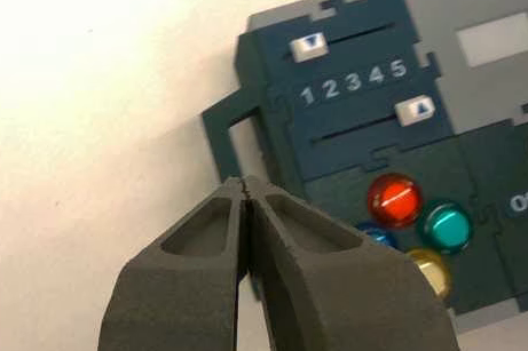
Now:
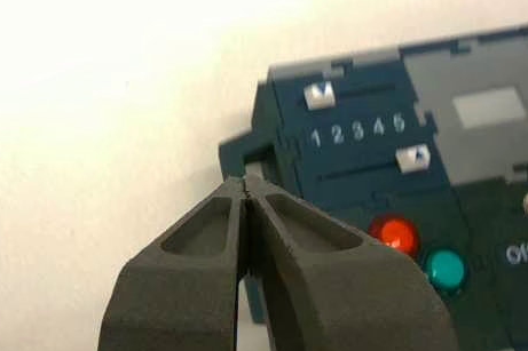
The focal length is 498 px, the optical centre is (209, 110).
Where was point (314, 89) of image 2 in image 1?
[302, 43]
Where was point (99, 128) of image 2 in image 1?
[68, 86]
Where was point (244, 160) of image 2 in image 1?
[230, 123]
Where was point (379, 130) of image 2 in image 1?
[377, 80]
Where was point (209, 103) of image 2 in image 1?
[186, 45]
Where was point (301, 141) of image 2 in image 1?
[292, 99]
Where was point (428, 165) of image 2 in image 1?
[431, 116]
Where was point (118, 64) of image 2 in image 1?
[79, 9]
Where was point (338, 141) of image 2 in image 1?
[331, 95]
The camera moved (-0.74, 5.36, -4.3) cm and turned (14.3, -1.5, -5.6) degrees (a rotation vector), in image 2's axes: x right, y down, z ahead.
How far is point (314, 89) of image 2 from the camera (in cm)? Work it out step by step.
In image 1: (302, 43)
Lens distortion: small
With the camera's turn undone = (302, 43) rotated by (-14.3, 1.5, 5.6) degrees = (316, 178)
Disparity in y = 178 - 89 = 89 px
Pixels from centre = 178 - 110 = 68 px
Depth = (focal length × move down - pixels from centre × move ahead) / disparity = (498 × 5.36 - 68 × (-4.3)) / 89 = (2669.28 - (-292.4)) / 89 = 2961.68 / 89 = 33.3 cm
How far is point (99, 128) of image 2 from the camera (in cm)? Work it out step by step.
In image 1: (68, 86)
Lens distortion: small
With the camera's turn undone = (68, 86) rotated by (-14.3, 1.5, 5.6) degrees = (77, 198)
Disparity in y = 198 - 128 = 70 px
Pixels from centre = 198 - 110 = 88 px
Depth = (focal length × move down - pixels from centre × move ahead) / disparity = (498 × 5.36 - 88 × (-4.3)) / 70 = (2669.28 - (-378.4)) / 70 = 3047.68 / 70 = 43.5 cm
